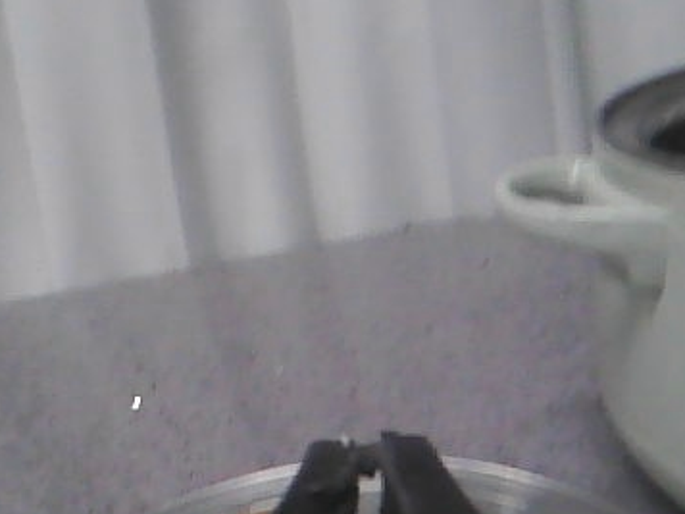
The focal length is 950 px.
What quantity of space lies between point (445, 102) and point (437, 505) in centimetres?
61.0

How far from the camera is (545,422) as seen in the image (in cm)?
41.0

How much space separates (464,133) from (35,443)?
0.374 metres

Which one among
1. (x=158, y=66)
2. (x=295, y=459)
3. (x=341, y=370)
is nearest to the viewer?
(x=295, y=459)

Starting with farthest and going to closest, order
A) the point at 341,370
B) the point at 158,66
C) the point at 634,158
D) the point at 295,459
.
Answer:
the point at 158,66, the point at 341,370, the point at 295,459, the point at 634,158

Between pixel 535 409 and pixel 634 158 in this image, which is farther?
pixel 535 409

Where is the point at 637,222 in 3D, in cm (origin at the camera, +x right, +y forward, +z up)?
(8.4, 27.0, 1.0)

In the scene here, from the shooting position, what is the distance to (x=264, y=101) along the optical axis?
674 millimetres

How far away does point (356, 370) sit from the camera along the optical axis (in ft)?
1.610

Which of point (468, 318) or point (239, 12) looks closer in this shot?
point (468, 318)

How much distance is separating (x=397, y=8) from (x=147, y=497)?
0.393 metres

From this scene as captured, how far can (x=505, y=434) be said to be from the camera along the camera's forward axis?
0.405 meters

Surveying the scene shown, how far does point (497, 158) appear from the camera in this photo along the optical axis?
69.8cm

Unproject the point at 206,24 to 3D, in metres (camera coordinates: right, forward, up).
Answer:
(-0.093, 0.658, 0.159)

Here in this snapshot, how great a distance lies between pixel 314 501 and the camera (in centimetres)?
9.4

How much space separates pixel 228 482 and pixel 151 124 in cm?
32.4

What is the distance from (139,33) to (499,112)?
0.841 feet

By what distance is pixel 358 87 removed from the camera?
0.674m

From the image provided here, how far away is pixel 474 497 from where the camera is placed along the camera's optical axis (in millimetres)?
364

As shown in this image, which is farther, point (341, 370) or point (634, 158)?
point (341, 370)

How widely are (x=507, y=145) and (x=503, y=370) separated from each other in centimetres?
27.3

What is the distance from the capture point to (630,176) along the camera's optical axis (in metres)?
0.286

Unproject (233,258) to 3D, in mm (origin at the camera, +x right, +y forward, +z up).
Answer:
(-80, 697, -1)
